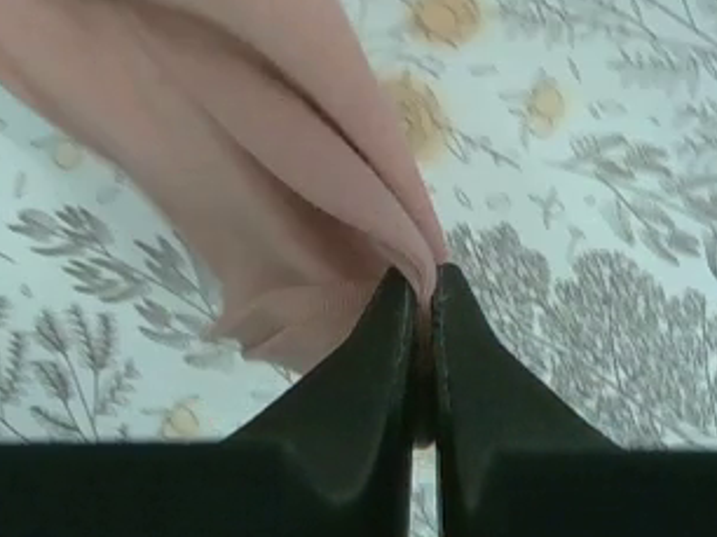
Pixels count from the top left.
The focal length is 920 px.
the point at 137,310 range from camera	12.7 inches
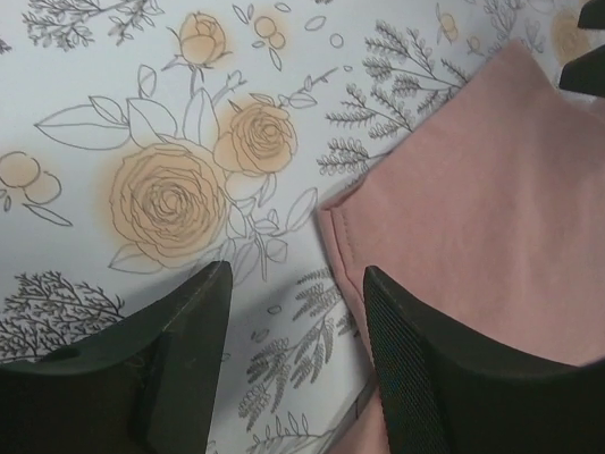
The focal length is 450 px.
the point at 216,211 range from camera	6.0 inches
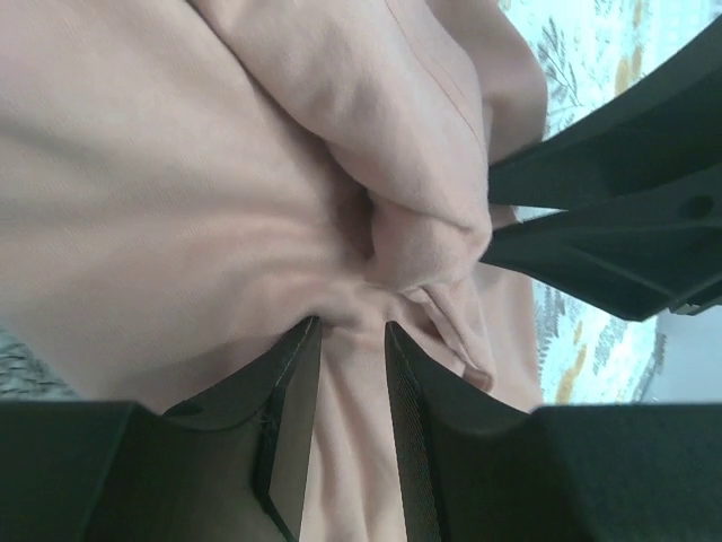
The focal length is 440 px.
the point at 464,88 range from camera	5.5 inches
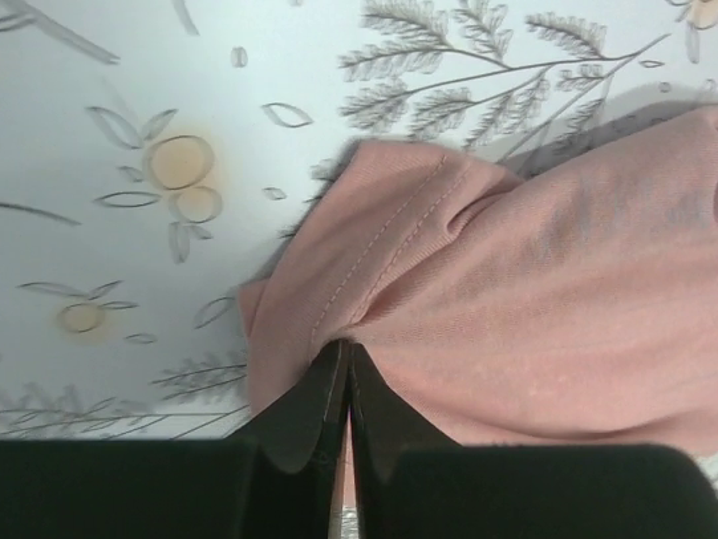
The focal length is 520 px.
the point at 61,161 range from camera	3.8 inches
